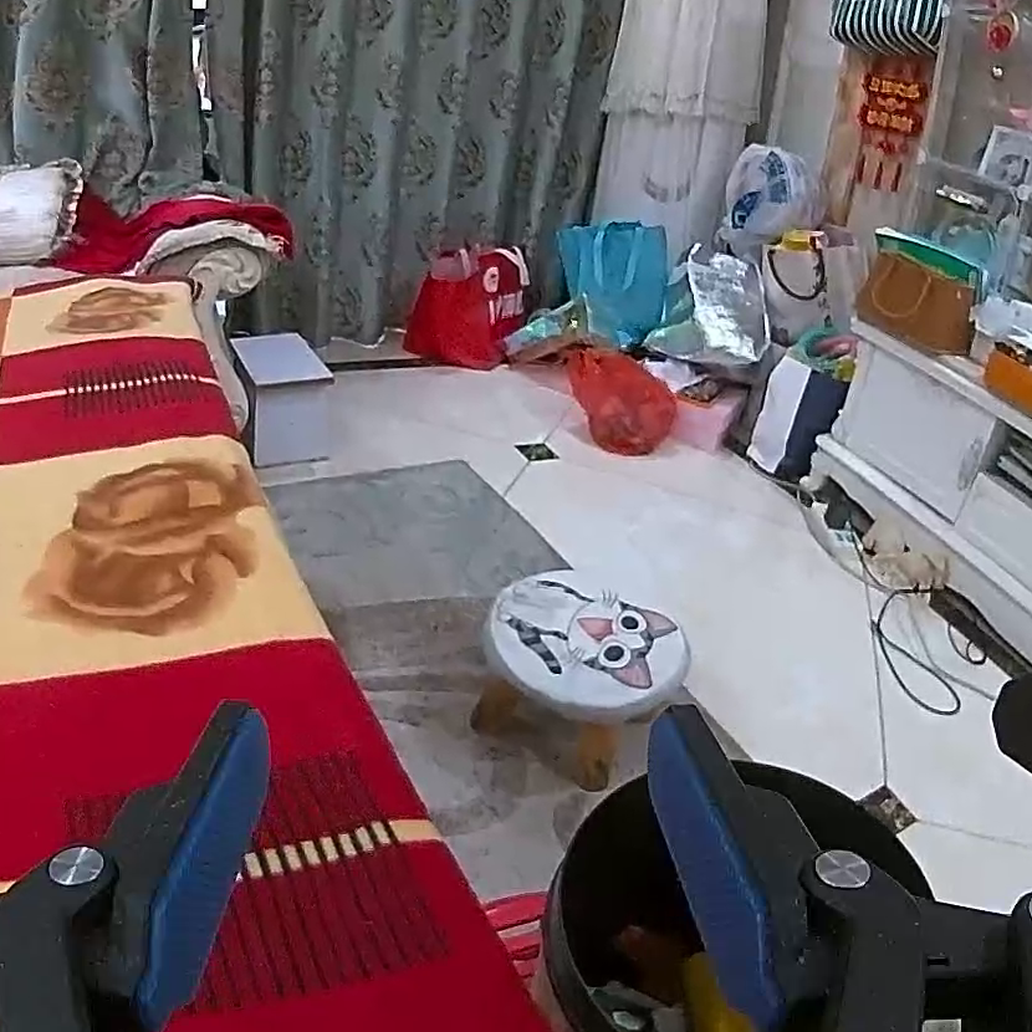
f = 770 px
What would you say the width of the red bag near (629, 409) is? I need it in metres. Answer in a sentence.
Edge to edge, the red bag near (629, 409) spans 0.208 metres.
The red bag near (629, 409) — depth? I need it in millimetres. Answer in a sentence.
From the viewpoint of this photo, the red bag near (629, 409) is 1847 millimetres away.
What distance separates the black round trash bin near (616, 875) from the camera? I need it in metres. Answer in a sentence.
The estimated depth of the black round trash bin near (616, 875) from the camera is 0.407 metres.
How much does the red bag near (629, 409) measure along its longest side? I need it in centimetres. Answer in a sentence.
Taking its longest dimension, the red bag near (629, 409) measures about 30.6 centimetres.
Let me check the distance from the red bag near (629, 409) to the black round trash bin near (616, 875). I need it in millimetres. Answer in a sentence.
The Euclidean distance from the red bag near (629, 409) to the black round trash bin near (616, 875) measures 1563 millimetres.
